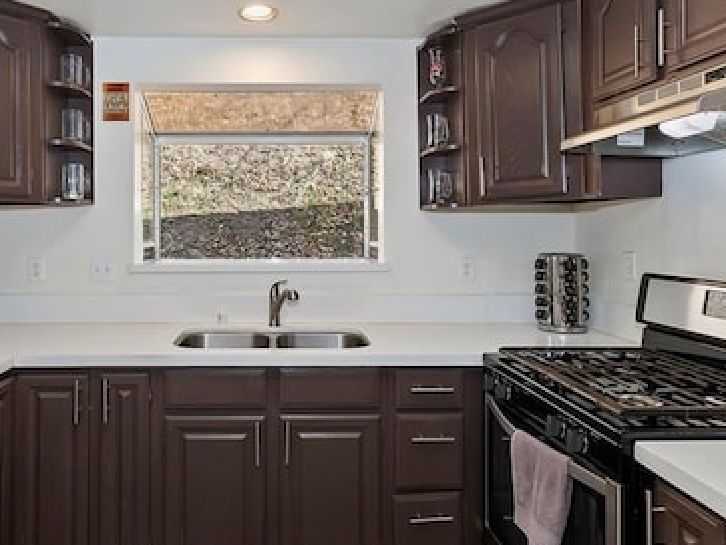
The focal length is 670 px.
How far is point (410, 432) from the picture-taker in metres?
2.41

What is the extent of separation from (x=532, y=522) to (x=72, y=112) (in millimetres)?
2312

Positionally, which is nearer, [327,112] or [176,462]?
[176,462]

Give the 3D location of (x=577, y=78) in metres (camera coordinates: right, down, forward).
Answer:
(0.75, -0.69, 2.44)

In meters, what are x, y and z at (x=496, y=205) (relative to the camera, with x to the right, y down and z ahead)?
(0.55, -0.28, 2.87)

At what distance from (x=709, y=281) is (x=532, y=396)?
70cm

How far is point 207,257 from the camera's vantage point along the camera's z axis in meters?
3.10

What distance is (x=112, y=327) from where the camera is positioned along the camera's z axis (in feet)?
9.32

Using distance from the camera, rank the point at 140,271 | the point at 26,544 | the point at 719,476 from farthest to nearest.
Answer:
the point at 140,271
the point at 26,544
the point at 719,476

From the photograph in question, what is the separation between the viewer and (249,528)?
2355mm

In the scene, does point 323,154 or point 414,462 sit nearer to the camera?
point 414,462

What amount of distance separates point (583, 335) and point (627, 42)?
1.20 m

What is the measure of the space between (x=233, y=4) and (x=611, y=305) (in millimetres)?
1919

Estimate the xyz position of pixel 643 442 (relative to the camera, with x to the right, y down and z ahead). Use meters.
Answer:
(0.56, 0.34, 1.44)

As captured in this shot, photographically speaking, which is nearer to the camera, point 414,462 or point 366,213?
point 414,462

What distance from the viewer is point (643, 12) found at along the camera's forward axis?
6.63 ft

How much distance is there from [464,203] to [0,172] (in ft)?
5.90

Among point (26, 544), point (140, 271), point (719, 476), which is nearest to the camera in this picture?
point (719, 476)

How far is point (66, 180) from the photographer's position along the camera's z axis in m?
2.70

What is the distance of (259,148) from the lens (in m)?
3.16

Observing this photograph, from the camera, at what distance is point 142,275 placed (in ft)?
9.68

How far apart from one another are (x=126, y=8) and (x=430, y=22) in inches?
48.4

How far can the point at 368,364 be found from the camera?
7.74 ft
